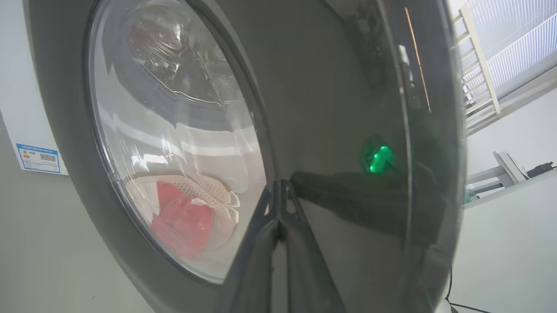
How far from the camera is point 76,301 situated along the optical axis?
17.60 inches

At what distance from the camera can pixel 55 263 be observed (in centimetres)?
46.2

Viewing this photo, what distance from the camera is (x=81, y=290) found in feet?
1.521

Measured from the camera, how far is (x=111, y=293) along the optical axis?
1.618 ft

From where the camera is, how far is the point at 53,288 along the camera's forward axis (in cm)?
43.6

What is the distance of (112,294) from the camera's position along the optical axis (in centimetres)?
49.3

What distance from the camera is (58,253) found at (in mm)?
474

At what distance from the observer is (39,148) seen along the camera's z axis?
37.0cm
